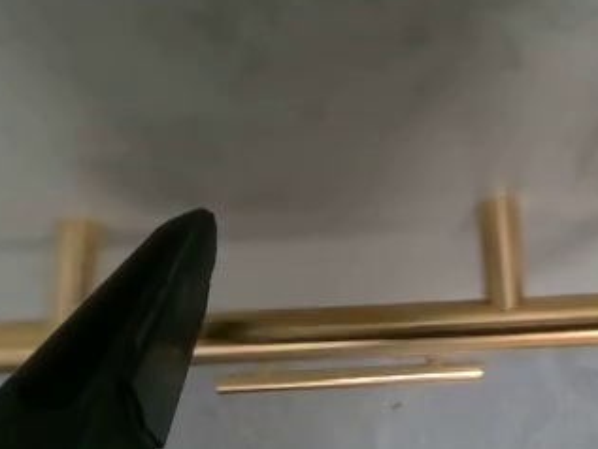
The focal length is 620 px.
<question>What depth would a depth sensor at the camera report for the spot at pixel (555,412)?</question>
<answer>Its depth is about 491 mm.</answer>
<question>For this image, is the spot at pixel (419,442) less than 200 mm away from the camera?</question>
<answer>No</answer>
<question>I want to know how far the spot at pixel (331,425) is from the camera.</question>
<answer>519 mm or so.</answer>
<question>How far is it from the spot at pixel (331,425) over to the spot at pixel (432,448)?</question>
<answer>Roughly 88 mm.</answer>
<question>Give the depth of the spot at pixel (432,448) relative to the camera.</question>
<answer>About 500 mm.</answer>
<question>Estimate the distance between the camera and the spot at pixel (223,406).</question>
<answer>Somewhere near 537 mm.</answer>
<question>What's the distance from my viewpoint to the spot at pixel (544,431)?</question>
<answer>That's 489 mm.</answer>
